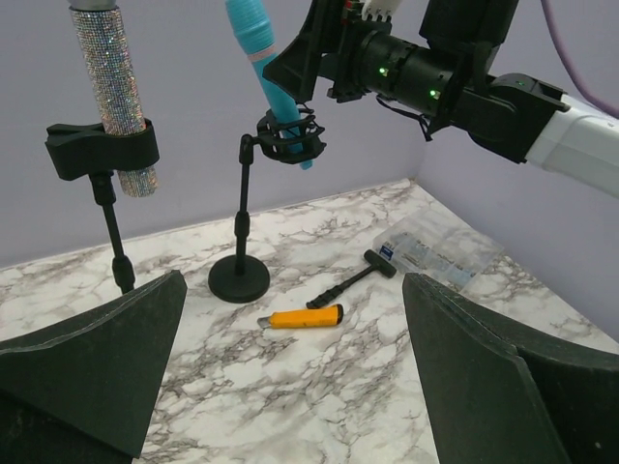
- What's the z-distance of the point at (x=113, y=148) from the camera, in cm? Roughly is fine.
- Close to 38cm.
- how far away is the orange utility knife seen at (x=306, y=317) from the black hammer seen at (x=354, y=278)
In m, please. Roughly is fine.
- Just about 0.14m.
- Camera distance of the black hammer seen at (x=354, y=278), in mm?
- It's 721mm away.
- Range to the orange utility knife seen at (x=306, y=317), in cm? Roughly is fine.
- It's roughly 62cm from the lens.
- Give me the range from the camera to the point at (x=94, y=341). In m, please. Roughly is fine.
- That's 0.09m.
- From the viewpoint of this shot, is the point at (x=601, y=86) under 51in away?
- yes
